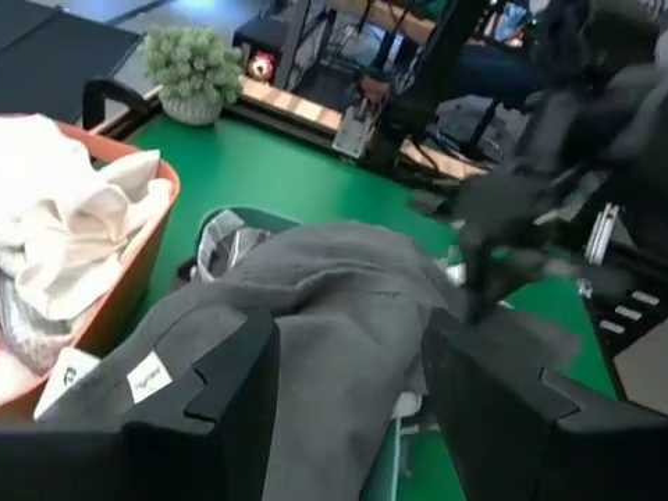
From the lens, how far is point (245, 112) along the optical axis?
0.783 metres

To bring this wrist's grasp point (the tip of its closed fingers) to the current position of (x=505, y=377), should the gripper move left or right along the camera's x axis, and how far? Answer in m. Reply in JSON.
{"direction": "right", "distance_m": 0.023}

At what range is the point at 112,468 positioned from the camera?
3.5 centimetres

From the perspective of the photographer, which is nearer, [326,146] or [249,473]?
[249,473]

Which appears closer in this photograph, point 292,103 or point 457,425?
point 457,425

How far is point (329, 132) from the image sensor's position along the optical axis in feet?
2.714

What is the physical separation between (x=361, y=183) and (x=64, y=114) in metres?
1.952

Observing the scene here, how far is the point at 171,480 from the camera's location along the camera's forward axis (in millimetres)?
43

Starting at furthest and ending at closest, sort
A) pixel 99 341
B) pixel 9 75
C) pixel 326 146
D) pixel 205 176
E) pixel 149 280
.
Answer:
1. pixel 9 75
2. pixel 326 146
3. pixel 205 176
4. pixel 149 280
5. pixel 99 341

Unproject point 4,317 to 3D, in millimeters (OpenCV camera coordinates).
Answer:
(-222, 45, 288)

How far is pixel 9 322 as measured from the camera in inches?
11.28

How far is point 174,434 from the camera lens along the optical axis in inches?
1.71

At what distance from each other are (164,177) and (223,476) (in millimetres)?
388

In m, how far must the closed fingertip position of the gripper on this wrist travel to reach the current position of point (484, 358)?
0.038

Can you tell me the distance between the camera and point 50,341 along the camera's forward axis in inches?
11.14

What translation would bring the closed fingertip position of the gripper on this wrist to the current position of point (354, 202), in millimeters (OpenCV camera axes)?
(26, -94, 590)

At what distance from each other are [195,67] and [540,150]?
48.6 cm

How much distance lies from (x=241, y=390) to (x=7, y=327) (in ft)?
0.985

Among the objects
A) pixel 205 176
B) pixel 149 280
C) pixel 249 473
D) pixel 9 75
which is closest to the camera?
pixel 249 473

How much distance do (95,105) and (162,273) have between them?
1.171 feet

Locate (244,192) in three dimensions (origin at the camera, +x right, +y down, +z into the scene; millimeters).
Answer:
(-127, -81, 629)

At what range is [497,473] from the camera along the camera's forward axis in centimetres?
7.2

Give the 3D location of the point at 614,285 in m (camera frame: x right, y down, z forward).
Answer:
(0.199, 0.025, 0.330)

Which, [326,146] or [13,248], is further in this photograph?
[326,146]

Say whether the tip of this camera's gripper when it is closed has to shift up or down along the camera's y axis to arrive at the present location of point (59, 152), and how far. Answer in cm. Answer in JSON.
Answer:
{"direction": "up", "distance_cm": 9.6}

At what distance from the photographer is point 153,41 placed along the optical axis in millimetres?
633
